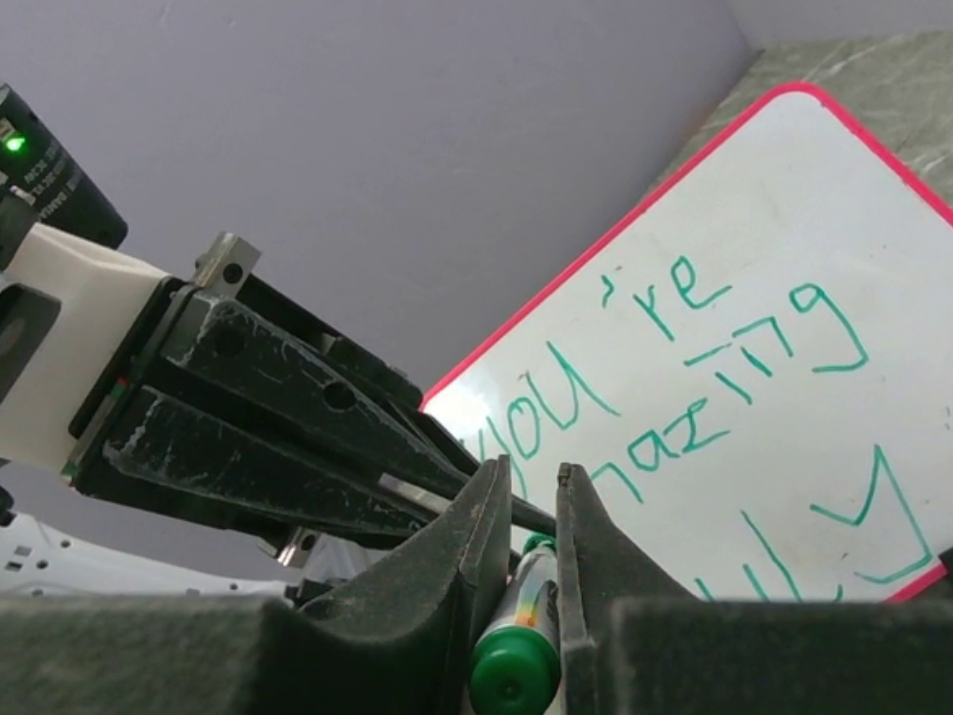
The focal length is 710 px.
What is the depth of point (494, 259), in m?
0.809
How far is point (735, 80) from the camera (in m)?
0.879
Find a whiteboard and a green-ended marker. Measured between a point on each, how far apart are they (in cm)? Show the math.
Whiteboard: pixel (826, 398), depth ≈ 39.8 cm
Green-ended marker: pixel (513, 671), depth ≈ 8.2 cm
Offset in the image plane ≈ 15.7 cm
Depth offset = 39.8 − 8.2 = 31.6 cm
Straight-line distance = √(offset in the image plane² + depth offset²) = √(15.7² + 31.6²) = 35.3 cm
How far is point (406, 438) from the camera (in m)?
0.209
